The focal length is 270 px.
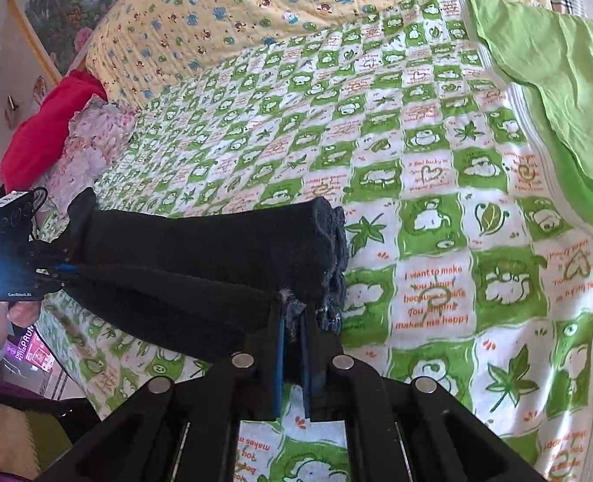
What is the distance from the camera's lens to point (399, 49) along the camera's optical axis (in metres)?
0.324

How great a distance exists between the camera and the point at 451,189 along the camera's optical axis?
154 mm

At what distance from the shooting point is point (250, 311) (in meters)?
0.134

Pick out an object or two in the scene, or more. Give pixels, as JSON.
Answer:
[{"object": "plain green sheet", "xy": [569, 94]}, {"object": "red pillow", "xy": [45, 129]}]

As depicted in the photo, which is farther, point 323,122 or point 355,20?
point 355,20

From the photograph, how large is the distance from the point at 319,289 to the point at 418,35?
1.438 feet

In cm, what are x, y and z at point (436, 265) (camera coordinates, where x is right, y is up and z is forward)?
(7.3, -1.3, 12.7)

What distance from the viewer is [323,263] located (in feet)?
0.448

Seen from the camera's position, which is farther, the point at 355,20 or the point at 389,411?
the point at 355,20

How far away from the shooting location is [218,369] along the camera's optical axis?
0.073 metres

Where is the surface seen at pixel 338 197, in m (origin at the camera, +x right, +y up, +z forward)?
(0.031, 0.031, 0.193)

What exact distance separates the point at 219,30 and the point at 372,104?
0.472 m

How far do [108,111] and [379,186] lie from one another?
0.907 meters

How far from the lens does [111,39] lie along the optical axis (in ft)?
1.648

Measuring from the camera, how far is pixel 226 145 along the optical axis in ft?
1.237

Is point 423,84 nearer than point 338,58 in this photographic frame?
Yes

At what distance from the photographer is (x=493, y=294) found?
101 mm

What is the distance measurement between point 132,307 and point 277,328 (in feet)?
0.573
